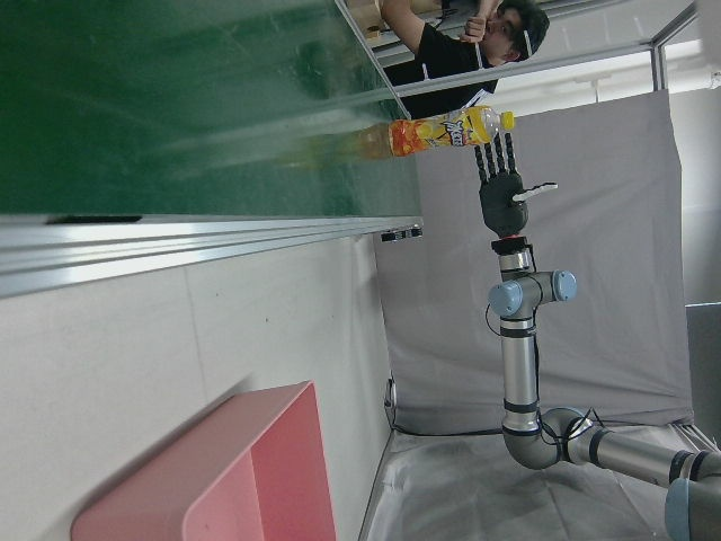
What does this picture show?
In a sideways view, a robot arm with a black hand reaches toward a bottle of orange drink on a green table, with a pink bin nearby and a person in a black shirt behind.
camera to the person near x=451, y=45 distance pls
1.80 m
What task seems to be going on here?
Reaching to grasp a bottle
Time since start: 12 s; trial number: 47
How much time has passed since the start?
12 seconds
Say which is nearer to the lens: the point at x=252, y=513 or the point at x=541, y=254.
the point at x=252, y=513
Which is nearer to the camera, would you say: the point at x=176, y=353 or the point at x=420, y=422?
the point at x=176, y=353
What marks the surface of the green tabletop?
It has pale, glossy streaks of reflected light across it.
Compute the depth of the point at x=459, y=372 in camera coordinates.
1.74 m
